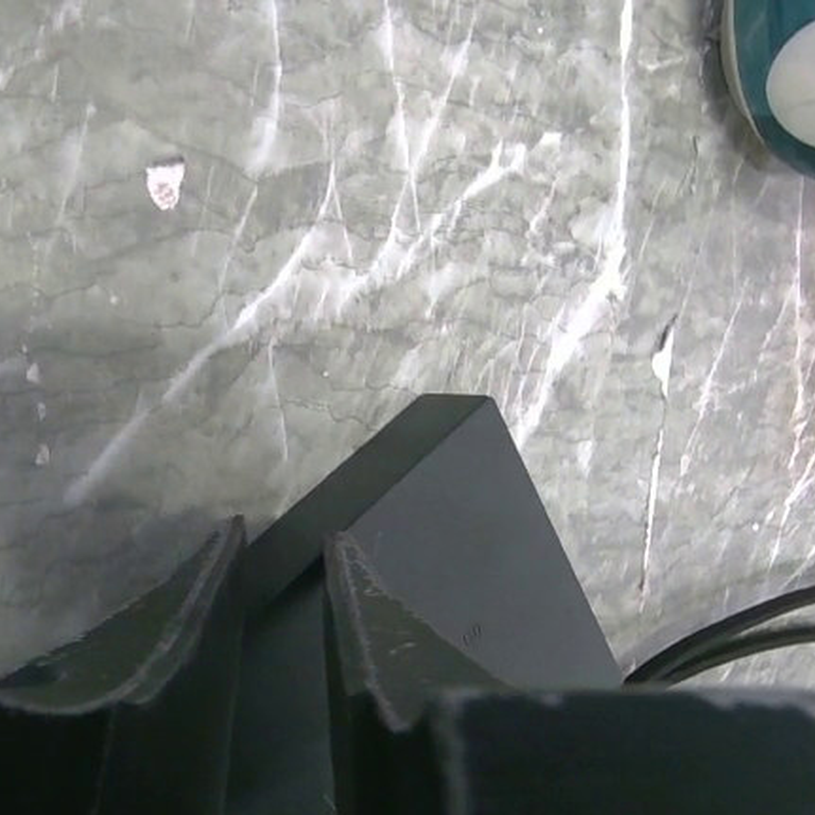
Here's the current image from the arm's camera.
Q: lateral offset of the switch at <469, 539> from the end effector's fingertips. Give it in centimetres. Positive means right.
+4.3
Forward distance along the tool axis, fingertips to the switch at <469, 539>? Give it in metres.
0.018
